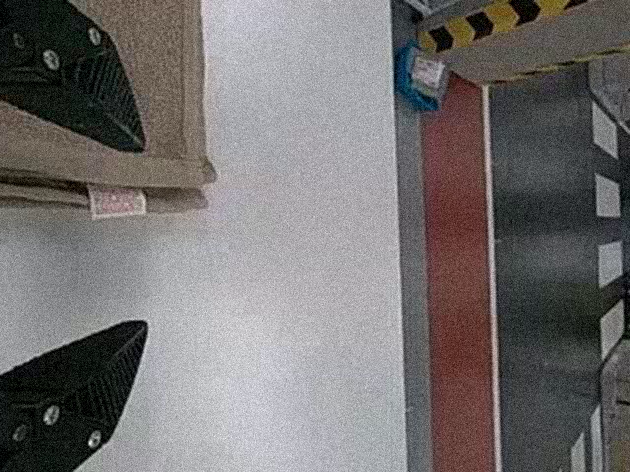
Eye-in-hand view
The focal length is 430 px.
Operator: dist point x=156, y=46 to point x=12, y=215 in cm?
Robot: The vector from point x=156, y=46 to point x=12, y=215 has a length of 12 cm.
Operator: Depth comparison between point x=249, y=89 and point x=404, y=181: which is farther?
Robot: For point x=249, y=89 versus point x=404, y=181, the deeper object is point x=404, y=181.
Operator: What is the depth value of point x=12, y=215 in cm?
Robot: Point x=12, y=215 has a depth from the camera of 21 cm.
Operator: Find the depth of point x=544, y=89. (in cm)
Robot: Seen from the camera, point x=544, y=89 lies at a depth of 392 cm.
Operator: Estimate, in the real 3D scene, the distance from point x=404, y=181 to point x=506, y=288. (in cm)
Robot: The straight-line distance between point x=404, y=181 and point x=506, y=288 is 151 cm.
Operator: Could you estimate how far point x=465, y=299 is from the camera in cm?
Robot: The range from the camera to point x=465, y=299 is 251 cm.
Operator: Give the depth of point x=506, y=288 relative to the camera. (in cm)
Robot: Point x=506, y=288 is at a depth of 303 cm.
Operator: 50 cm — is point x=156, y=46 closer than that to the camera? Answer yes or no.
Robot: yes
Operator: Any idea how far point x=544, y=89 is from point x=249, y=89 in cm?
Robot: The straight-line distance between point x=544, y=89 and point x=249, y=89 is 438 cm.
